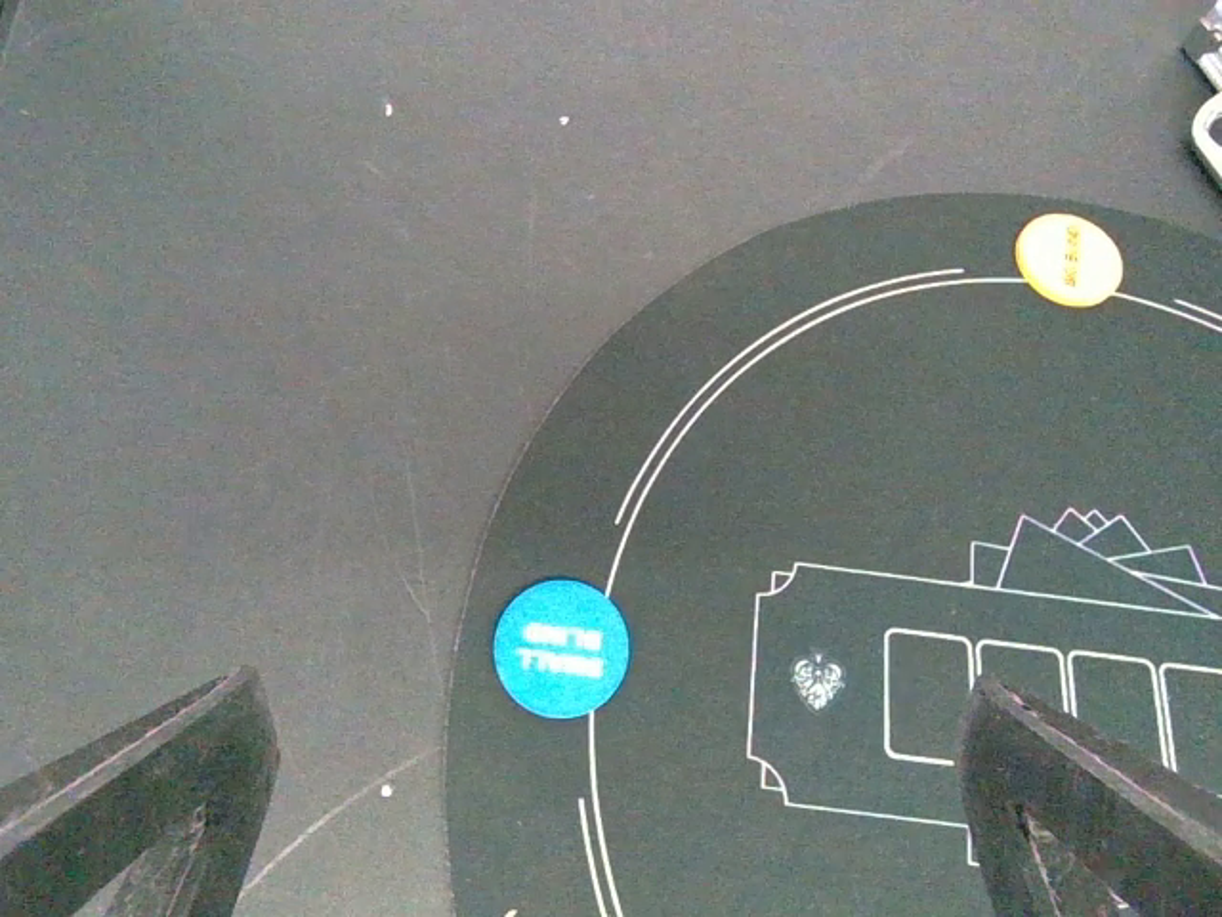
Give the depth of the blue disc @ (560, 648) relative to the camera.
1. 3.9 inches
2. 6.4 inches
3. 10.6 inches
3.
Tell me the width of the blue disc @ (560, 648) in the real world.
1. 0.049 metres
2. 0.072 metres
1.
